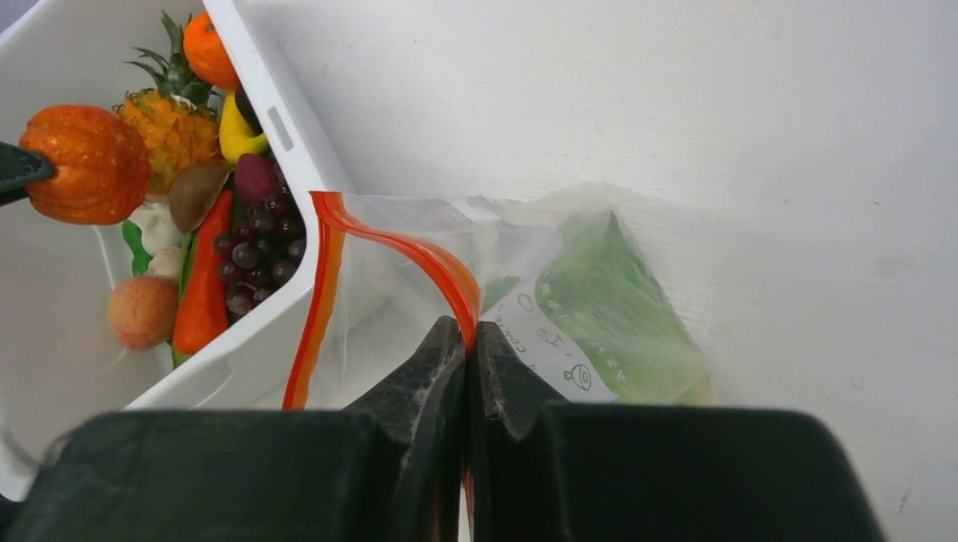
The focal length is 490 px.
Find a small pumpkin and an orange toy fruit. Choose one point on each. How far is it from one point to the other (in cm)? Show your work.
Small pumpkin: at (90, 146), depth ≈ 30.1 cm
Orange toy fruit: at (205, 50), depth ≈ 44.1 cm
Difference across the image ≈ 12.3 cm
Depth difference = 44.1 − 30.1 = 14.0 cm
Straight-line distance = √(difference across the image² + depth difference²) = √(12.3² + 14.0²) = 18.6 cm
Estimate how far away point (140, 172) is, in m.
0.333
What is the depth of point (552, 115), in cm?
40.3
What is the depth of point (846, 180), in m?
0.320
